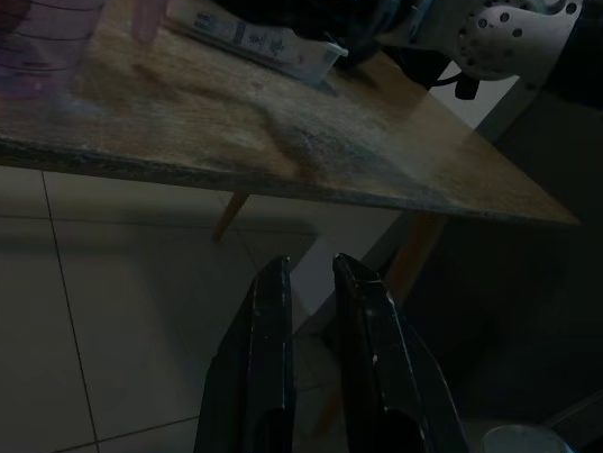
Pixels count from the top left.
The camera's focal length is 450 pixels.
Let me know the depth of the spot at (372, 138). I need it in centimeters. Approx. 49.7 centimeters
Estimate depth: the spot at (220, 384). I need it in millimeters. Approx. 70 millimeters
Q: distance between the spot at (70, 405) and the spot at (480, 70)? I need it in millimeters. Approx. 943 millimeters
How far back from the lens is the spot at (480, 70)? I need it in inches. Approx. 12.3 inches
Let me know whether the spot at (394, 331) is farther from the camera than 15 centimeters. No
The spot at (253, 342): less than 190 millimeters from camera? Yes
